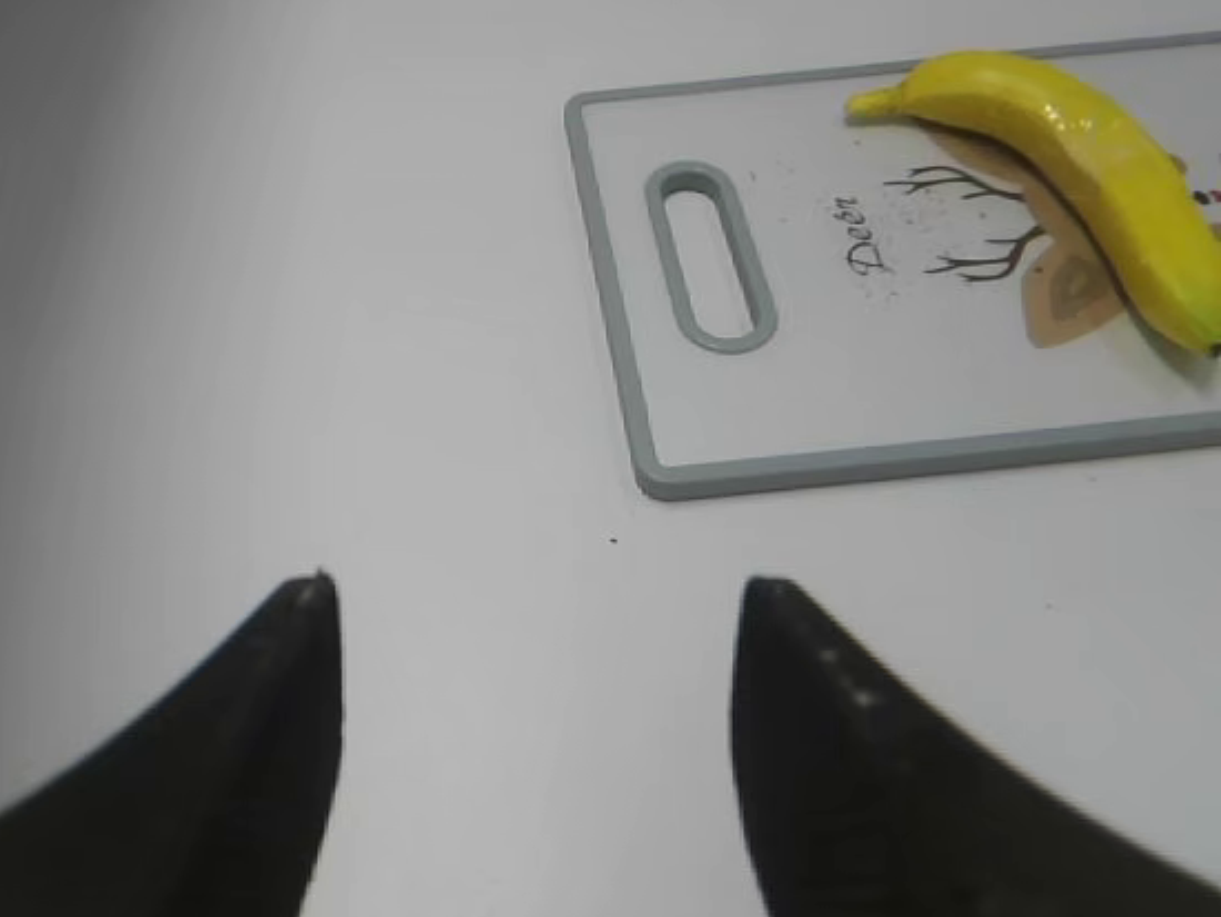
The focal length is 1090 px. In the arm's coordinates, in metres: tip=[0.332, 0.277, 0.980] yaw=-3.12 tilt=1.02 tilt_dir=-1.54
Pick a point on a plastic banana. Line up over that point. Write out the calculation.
Plastic banana: at (1080, 180)
Where the gripper would land: below the picture
Offset right in the picture ≈ 0.223 m
Offset up in the picture ≈ 0.289 m
Picture right, in the arm's axes = (cos(yaw), sin(yaw)) = (cos(-3.12), sin(-3.12)) = (-1.000, -0.022)
Picture up, in the arm's axes = (-sin(yaw), cos(yaw)) = (0.022, -1.000)
Move = offset right × picture right + offset up × picture up = 0.223 × (-1.000, -0.022) + 0.289 × (0.022, -1.000) = (-0.217, -0.294) m
New position = tip + move = (0.332, 0.277) + (-0.217, -0.294) = (0.115, -0.017) m
Length of the move = √((-0.217)² + (-0.294)²) = 0.365 m
Lined up already (within 0.02 m)? 0.365 ≥ 0.02, so no
